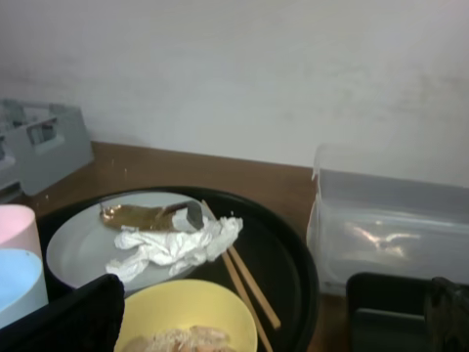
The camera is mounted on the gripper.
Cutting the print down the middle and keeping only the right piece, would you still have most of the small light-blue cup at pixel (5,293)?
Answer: no
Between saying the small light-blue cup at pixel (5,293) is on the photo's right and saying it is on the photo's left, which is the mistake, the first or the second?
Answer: the first
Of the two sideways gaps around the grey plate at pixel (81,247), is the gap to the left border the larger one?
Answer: no
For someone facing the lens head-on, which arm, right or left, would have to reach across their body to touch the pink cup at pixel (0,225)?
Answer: left
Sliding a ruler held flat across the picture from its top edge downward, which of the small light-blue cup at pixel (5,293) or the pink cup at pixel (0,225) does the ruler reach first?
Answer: the pink cup
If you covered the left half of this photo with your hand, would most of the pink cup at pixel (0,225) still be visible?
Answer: no
